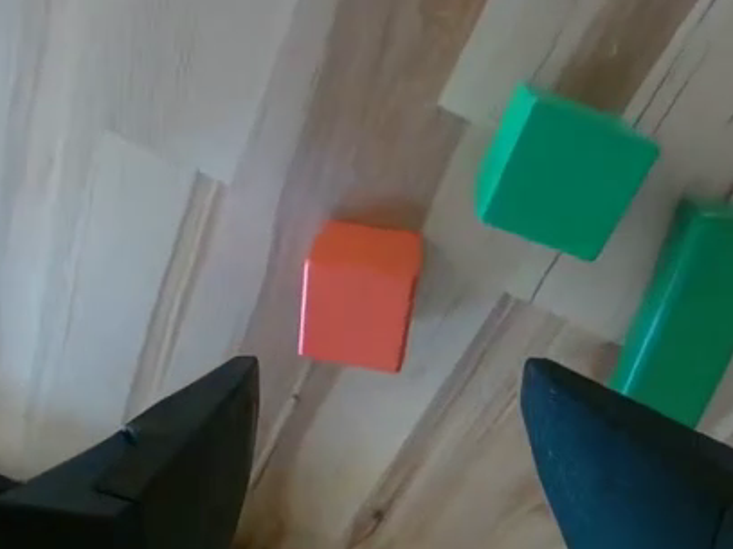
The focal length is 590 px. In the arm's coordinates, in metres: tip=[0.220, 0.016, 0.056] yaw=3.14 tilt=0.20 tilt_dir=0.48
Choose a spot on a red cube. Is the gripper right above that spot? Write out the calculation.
Red cube: pixel (359, 294)
Spot straight below the gripper: (422, 269)
Offset right in the image ≈ -0.017 m
Offset up in the image ≈ -0.006 m
Image right, in the arm's axes = (cos(yaw), sin(yaw)) = (cos(3.14), sin(3.14)) = (-1.000, 0.002)
Image up, in the arm's axes = (-sin(yaw), cos(yaw)) = (-0.002, -1.000)
Move = offset right · image right + offset up · image up = -0.017 · (-1.000, 0.002) + (-0.006) · (-0.002, -1.000) = (0.017, 0.006) m
Goal = tip + move = (0.220, 0.016) + (0.017, 0.006) = (0.237, 0.022) m
Distance to move = √(0.017² + 0.006²) = 0.018 m
Lined up (within 0.02 m)? 0.018 < 0.02, so yes
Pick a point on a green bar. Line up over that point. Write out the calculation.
Green bar: pixel (705, 308)
Spot straight below the gripper: (422, 269)
Offset right in the image ≈ 0.075 m
Offset up in the image ≈ -0.008 m
Image right, in the arm's axes = (cos(yaw), sin(yaw)) = (cos(3.14), sin(3.14)) = (-1.000, 0.002)
Image up, in the arm's axes = (-sin(yaw), cos(yaw)) = (-0.002, -1.000)
Move = offset right · image right + offset up · image up = 0.075 · (-1.000, 0.002) + (-0.008) · (-0.002, -1.000) = (-0.075, 0.008) m
Goal = tip + move = (0.220, 0.016) + (-0.075, 0.008) = (0.145, 0.024) m
Distance to move = √((-0.075)² + 0.008²) = 0.075 m
Lined up already (within 0.02 m)? 0.075 ≥ 0.02, so no
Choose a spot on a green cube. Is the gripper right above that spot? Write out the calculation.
Green cube: pixel (562, 170)
Spot straight below the gripper: (422, 269)
Offset right in the image ≈ 0.031 m
Offset up in the image ≈ 0.032 m
Image right, in the arm's axes = (cos(yaw), sin(yaw)) = (cos(3.14), sin(3.14)) = (-1.000, 0.002)
Image up, in the arm's axes = (-sin(yaw), cos(yaw)) = (-0.002, -1.000)
Move = offset right · image right + offset up · image up = 0.031 · (-1.000, 0.002) + 0.032 · (-0.002, -1.000) = (-0.031, -0.032) m
Goal = tip + move = (0.220, 0.016) + (-0.031, -0.032) = (0.189, -0.016) m
Distance to move = √((-0.031)² + (-0.032)²) = 0.045 m
Lined up (within 0.02 m)? 0.045 ≥ 0.02, so no
